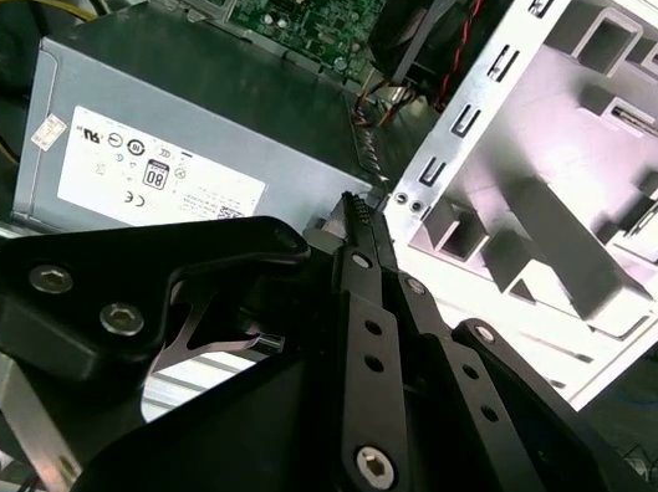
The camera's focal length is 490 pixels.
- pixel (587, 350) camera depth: 0.48 m
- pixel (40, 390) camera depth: 0.07 m
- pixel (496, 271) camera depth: 0.40 m
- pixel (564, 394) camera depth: 0.51 m
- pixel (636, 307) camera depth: 0.26 m
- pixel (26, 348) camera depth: 0.07 m
